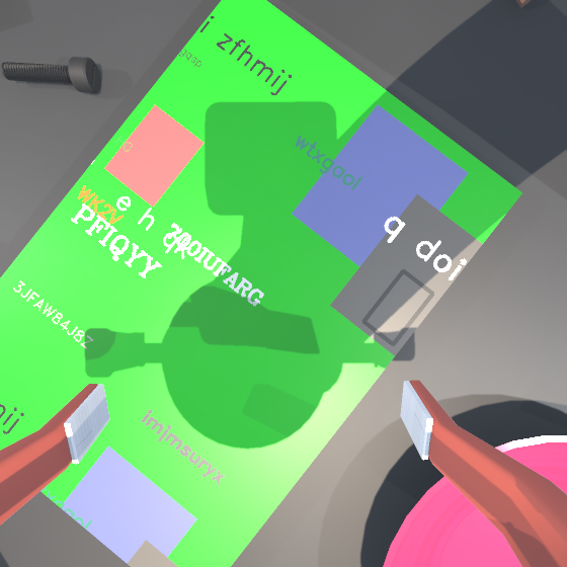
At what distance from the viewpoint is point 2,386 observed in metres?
0.16

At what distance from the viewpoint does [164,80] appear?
0.16 m

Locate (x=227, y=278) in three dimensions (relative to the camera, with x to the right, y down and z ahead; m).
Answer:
(-0.026, -0.002, 0.159)

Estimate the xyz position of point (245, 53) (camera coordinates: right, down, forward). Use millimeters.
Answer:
(-18, -107, 162)

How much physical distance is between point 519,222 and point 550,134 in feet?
0.15

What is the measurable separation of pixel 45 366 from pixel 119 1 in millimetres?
187

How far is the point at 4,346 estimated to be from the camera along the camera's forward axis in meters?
0.16

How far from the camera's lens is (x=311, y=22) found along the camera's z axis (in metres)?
0.18

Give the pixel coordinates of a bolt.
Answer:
(73, 73)

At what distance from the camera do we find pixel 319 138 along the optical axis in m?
0.16

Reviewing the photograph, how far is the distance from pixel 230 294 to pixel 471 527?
0.16m

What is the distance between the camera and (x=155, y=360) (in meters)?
0.16

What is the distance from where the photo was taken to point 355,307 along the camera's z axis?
0.517ft

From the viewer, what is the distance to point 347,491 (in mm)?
171

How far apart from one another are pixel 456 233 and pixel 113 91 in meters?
0.18

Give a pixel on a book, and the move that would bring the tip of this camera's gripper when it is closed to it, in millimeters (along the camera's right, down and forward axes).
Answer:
[233,282], offset (-13, -40, 40)

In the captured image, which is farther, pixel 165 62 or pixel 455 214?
pixel 165 62

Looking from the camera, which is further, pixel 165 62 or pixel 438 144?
pixel 165 62
